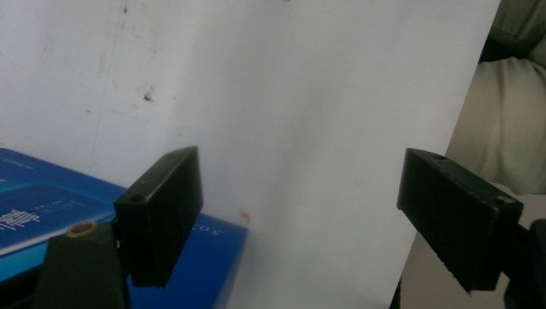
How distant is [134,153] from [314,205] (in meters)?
0.165

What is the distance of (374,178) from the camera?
0.233 meters

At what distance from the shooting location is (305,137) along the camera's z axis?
23.4cm

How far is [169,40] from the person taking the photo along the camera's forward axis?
235mm

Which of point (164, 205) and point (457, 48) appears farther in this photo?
point (457, 48)

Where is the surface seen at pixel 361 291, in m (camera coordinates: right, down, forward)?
(0.078, 0.121, 0.244)

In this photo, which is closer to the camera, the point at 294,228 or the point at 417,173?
the point at 417,173

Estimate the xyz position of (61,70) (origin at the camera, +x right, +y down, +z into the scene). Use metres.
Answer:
(-0.188, -0.075, 0.246)

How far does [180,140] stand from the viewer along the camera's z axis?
24.3 centimetres

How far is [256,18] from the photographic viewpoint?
0.228 meters

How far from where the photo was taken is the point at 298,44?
227 millimetres

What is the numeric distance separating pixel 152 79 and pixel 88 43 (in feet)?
0.217

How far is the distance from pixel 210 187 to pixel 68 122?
0.142 meters

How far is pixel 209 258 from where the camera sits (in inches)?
7.35

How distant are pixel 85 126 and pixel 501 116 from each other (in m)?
0.442

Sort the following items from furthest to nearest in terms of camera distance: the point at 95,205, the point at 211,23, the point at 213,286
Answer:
1. the point at 211,23
2. the point at 95,205
3. the point at 213,286

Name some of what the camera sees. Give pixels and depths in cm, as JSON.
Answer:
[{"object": "blue box wall", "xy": [44, 209], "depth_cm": 18.0}]

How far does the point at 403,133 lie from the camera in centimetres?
22.8
